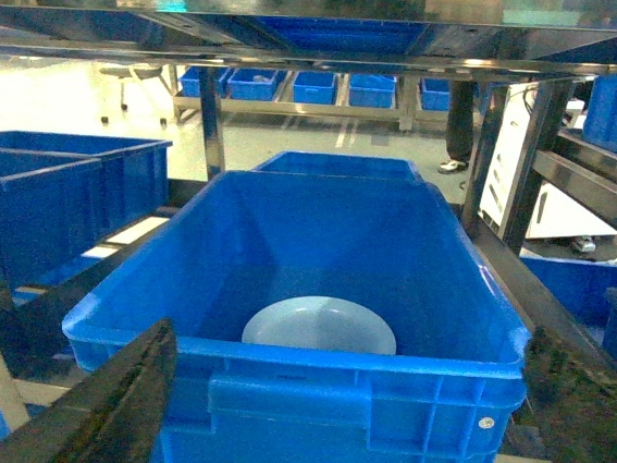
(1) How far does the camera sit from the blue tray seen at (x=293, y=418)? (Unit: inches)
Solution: Its depth is about 10.7 inches.
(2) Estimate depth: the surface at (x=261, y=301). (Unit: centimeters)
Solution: Roughly 63.7 centimeters from the viewpoint.
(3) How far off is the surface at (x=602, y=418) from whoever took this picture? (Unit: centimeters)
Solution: 7.4 centimeters from the camera.
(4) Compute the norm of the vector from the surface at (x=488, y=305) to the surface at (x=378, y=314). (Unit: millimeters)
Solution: Looks like 278 millimeters.
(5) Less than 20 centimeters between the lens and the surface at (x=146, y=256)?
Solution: no
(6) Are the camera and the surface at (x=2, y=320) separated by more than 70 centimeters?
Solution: no
